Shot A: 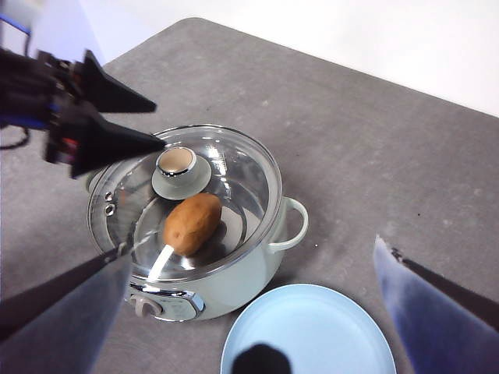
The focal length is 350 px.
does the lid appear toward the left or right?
left
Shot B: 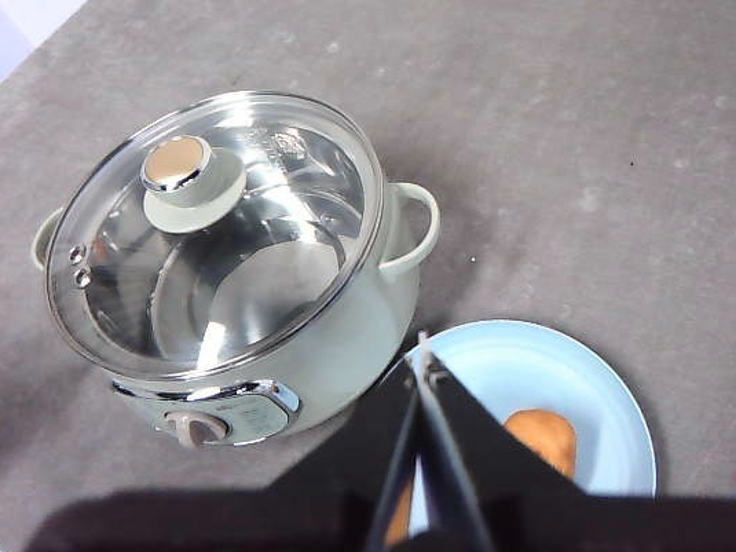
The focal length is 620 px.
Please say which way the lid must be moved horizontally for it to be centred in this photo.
right
